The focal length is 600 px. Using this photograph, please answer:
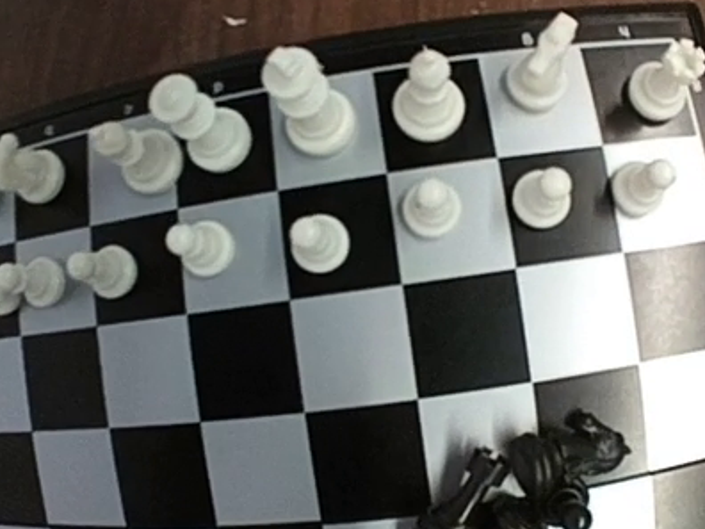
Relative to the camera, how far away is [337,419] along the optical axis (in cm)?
16.2

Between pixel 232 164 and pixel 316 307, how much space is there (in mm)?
47

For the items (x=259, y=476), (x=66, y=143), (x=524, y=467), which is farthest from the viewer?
(x=66, y=143)

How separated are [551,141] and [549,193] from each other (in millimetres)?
30

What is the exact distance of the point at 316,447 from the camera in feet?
0.530

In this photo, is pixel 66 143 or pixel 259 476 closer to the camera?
pixel 259 476

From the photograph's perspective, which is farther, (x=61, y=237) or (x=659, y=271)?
(x=61, y=237)

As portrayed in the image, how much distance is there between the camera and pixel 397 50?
171 mm

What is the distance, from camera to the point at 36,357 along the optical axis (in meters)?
0.177

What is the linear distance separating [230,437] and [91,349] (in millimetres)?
52

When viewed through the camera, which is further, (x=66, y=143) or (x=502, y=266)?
(x=66, y=143)

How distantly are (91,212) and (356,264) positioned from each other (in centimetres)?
8.7

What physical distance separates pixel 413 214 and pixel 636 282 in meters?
0.066

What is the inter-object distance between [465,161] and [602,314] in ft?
0.189

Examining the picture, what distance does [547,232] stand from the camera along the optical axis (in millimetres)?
159

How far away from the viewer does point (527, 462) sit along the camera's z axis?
0.140m

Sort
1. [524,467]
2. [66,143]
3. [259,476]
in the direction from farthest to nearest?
[66,143] > [259,476] > [524,467]

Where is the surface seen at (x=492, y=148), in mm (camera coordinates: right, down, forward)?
(39, -33, 164)

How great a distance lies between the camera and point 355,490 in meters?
0.159

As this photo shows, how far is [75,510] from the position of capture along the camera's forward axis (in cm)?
17.0

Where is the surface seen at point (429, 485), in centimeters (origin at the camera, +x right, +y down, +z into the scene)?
(2.1, 6.1, 15.6)

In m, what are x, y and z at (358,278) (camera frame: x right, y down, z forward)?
(0.002, 0.004, 0.165)

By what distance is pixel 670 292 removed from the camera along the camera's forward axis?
0.153 meters
